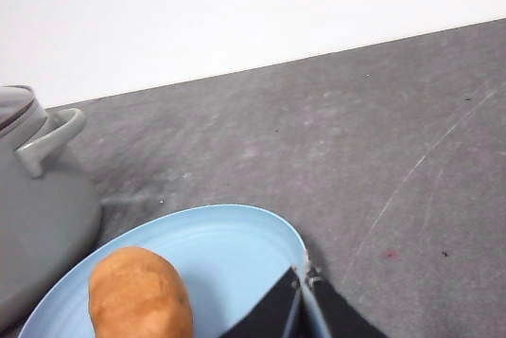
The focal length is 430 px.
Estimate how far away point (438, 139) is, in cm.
42.0
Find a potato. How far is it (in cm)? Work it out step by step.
Position in the image: (140, 312)
Opposite edges: (89, 301), (188, 301)
Size in pixels = 188 − 89 = 99 px
Physical size ≈ 5.7 cm
Depth = focal length × physical size / size in pixels = 430 × 5.7 / 99 = 24.8 cm
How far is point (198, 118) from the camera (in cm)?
62.9
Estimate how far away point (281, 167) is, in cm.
45.2
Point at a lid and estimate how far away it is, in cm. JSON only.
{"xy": [21, 95], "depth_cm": 37.9}
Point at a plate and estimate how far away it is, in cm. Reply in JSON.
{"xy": [231, 251], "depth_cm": 34.0}
